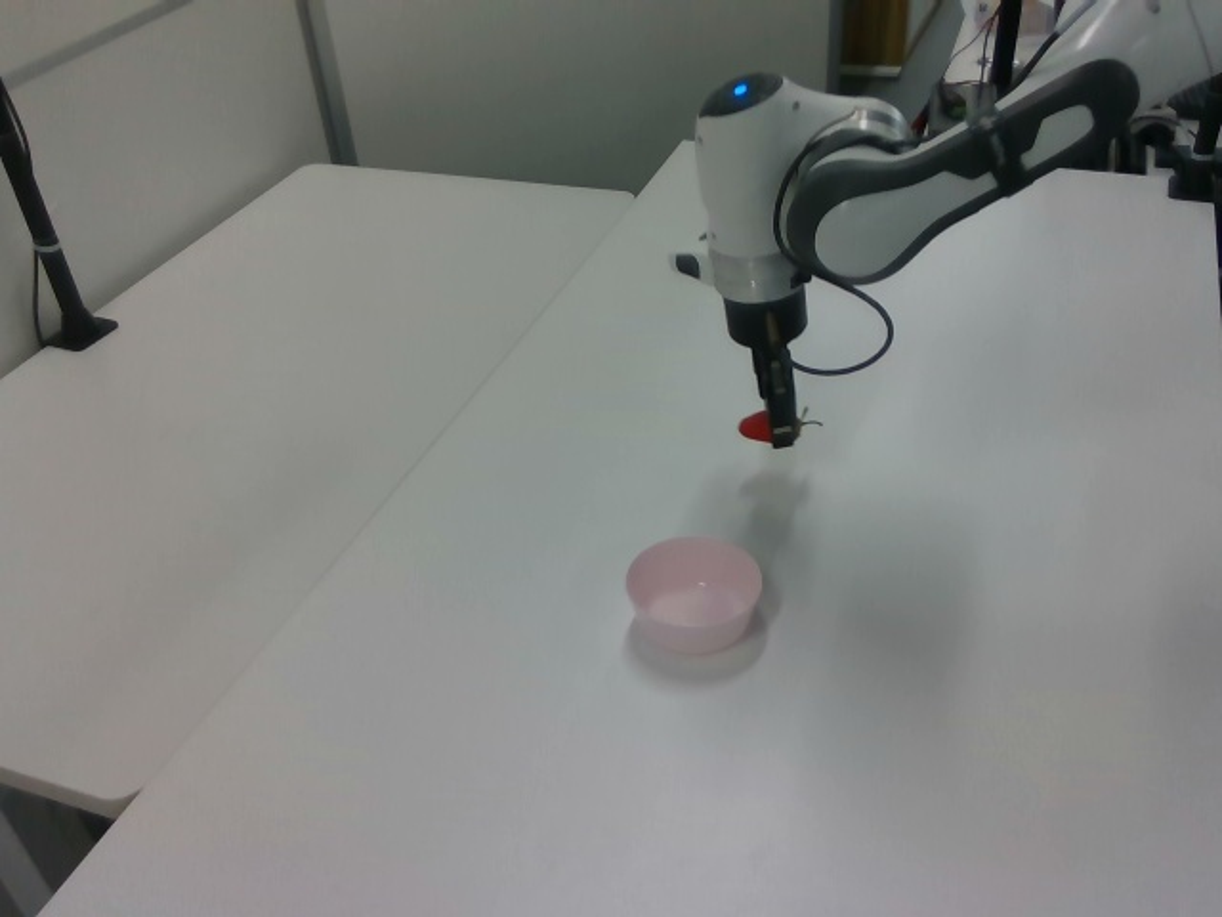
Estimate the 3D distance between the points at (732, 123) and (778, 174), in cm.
5.9
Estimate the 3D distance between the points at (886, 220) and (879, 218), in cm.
0.6
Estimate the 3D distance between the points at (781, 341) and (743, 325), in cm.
3.7
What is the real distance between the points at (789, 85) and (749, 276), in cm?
15.9
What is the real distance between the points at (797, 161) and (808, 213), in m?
0.096
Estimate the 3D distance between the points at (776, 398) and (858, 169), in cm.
25.1
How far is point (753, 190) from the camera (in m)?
0.941
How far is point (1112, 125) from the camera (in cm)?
81.8
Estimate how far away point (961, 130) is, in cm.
83.3
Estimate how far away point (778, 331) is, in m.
1.038
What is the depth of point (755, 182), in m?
0.937
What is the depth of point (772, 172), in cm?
93.5
